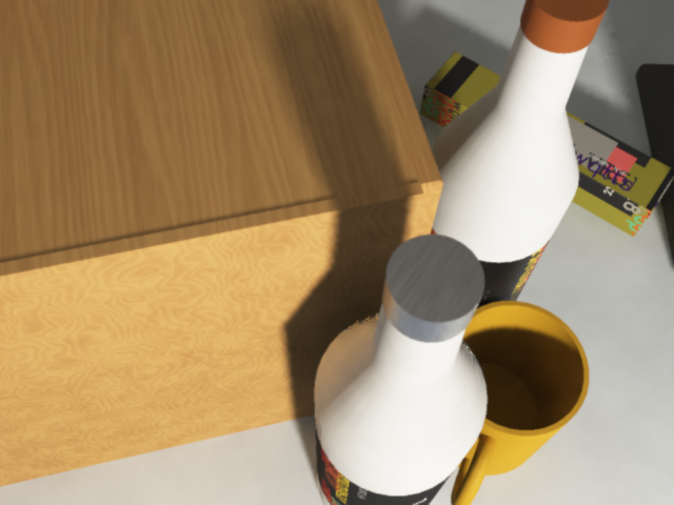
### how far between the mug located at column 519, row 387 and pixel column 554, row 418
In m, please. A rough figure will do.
Approximately 0.06 m.

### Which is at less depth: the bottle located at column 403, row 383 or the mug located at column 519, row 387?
Pretty sure it's the bottle.

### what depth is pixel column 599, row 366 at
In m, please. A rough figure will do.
Looks like 0.53 m.

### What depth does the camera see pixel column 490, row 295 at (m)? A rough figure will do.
Depth: 0.44 m.

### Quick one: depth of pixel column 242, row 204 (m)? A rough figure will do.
It's about 0.28 m away.

